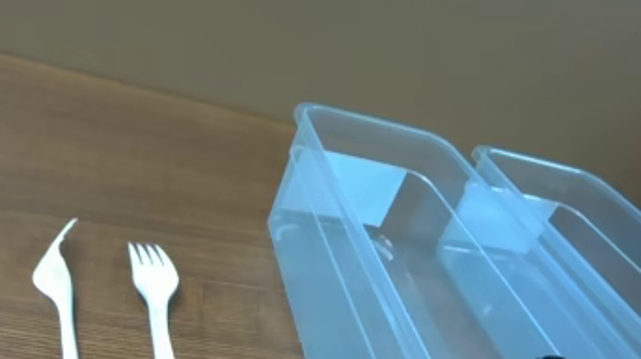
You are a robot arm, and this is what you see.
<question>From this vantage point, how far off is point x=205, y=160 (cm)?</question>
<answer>around 52.3 cm</answer>
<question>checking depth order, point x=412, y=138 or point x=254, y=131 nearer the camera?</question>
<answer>point x=412, y=138</answer>
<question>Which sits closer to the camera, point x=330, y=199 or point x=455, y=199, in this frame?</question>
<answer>point x=330, y=199</answer>
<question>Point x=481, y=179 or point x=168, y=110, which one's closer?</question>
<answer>point x=481, y=179</answer>
